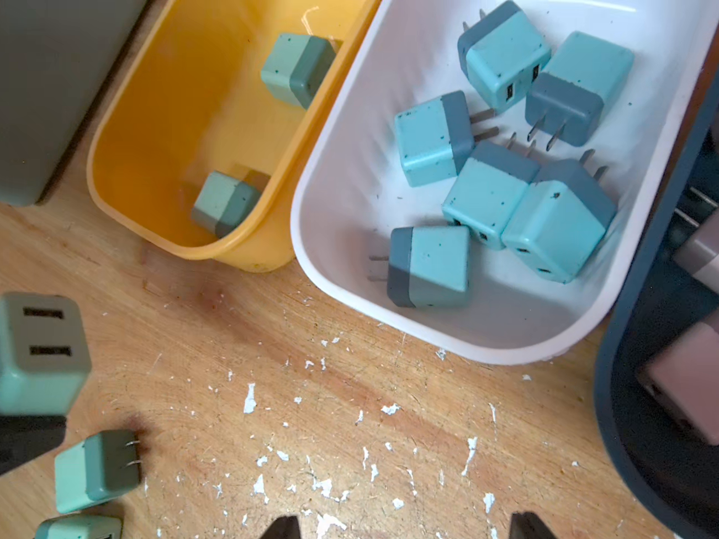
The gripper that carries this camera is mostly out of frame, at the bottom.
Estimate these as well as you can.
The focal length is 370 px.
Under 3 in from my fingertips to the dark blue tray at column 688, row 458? No
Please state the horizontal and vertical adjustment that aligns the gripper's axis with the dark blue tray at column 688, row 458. 5.3 in right, 1.8 in down
